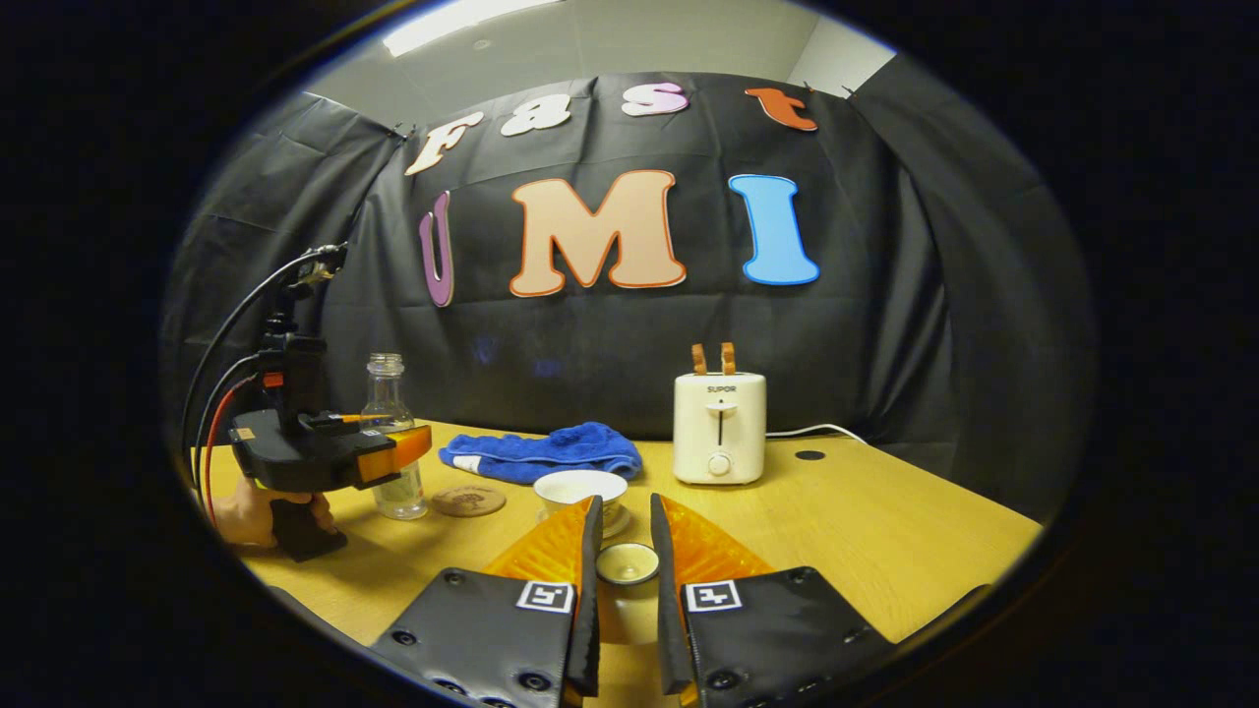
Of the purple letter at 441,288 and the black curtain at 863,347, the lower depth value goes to the black curtain.
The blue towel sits 445 millimetres from the camera.
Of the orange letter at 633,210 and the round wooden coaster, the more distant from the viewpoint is the orange letter.
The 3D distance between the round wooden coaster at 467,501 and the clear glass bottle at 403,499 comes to 94 millimetres.
